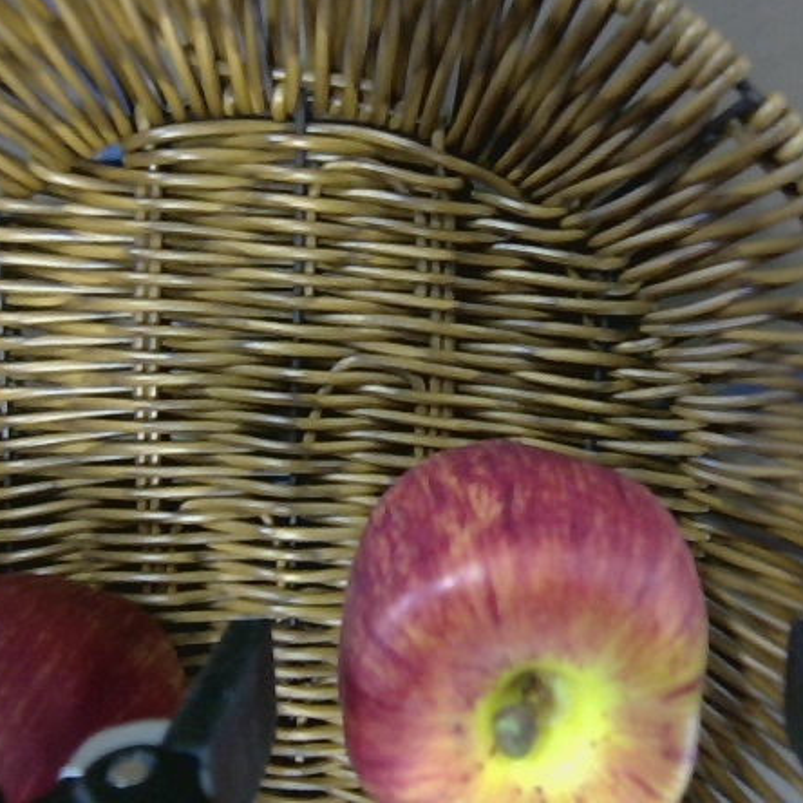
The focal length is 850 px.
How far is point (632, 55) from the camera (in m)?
0.142
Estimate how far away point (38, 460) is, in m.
0.186
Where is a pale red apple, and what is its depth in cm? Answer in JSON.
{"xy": [527, 630], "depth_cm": 12.7}
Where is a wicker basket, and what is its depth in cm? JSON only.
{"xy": [404, 261], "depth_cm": 17.8}
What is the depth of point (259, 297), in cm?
17.9
